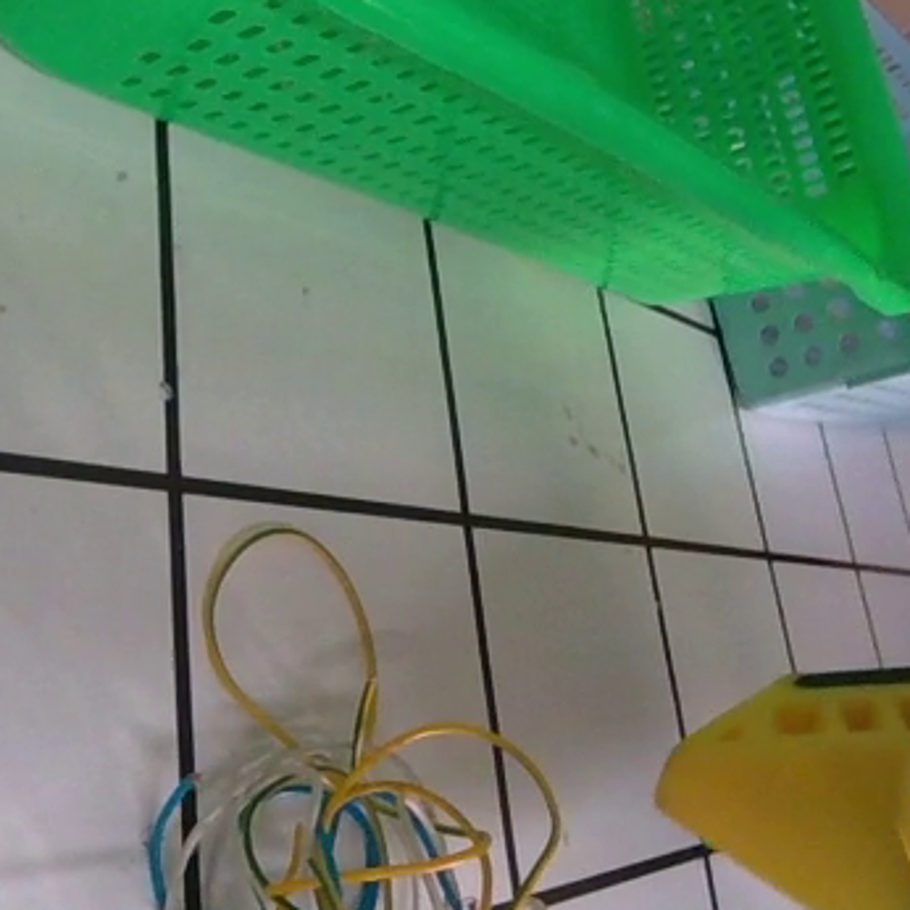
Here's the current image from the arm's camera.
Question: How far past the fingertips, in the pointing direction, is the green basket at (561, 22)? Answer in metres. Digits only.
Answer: 0.385

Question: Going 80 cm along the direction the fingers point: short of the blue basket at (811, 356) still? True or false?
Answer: False

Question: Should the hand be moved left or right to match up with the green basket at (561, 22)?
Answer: right

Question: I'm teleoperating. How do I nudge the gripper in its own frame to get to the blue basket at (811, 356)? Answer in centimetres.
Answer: 18.0 to the right, then 11.0 down, then 32.5 forward

